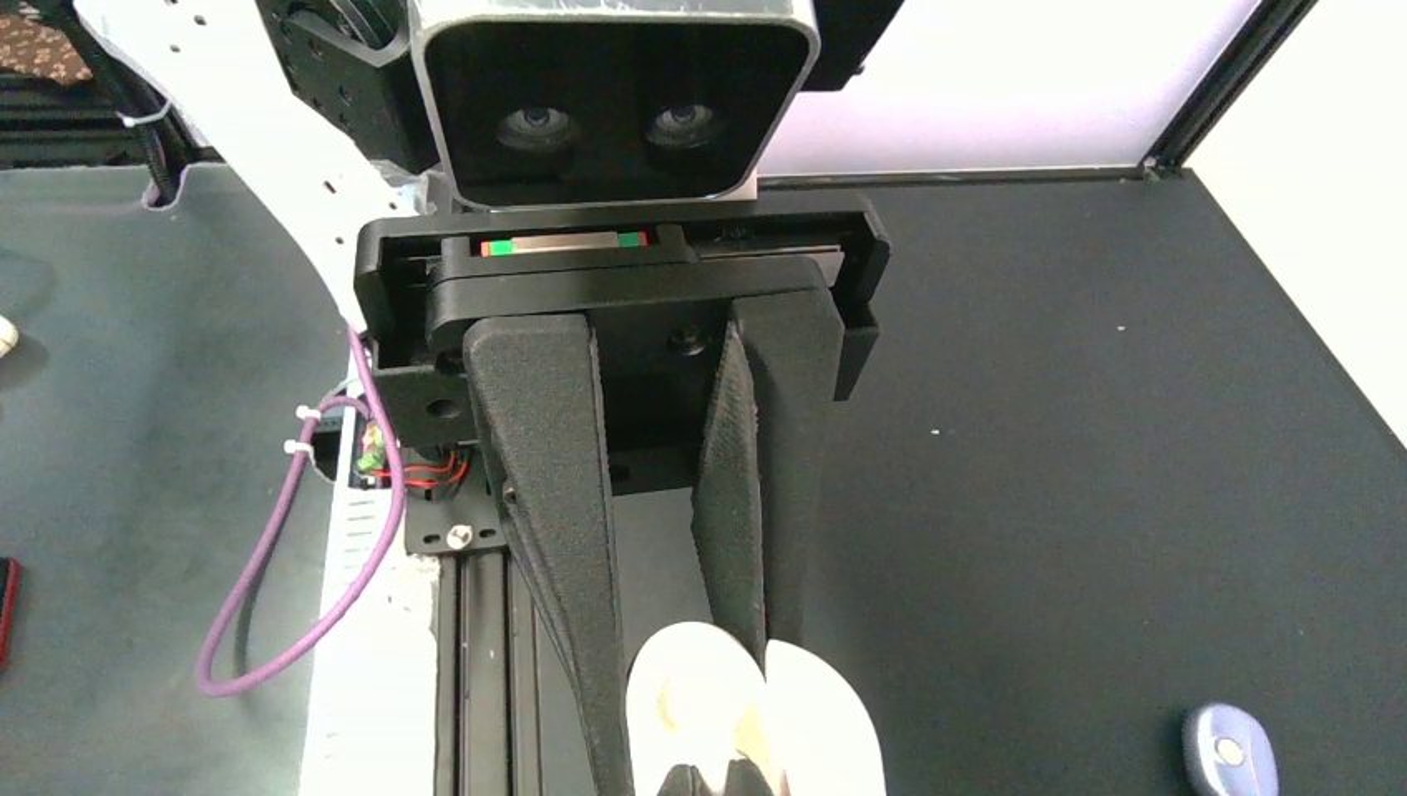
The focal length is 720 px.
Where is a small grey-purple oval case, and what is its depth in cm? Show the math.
Pixel: (1228, 753)
Edges: (1185, 749), (1271, 749)
Apparent size = 1271 − 1185 = 86 px
Actual size ≈ 4.9 cm
Depth = focal length × actual size ÷ apparent size = 720 × 4.9 ÷ 86 = 41.0 cm
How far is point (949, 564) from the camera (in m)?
0.497
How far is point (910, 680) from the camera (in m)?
0.452
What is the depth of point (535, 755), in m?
0.406
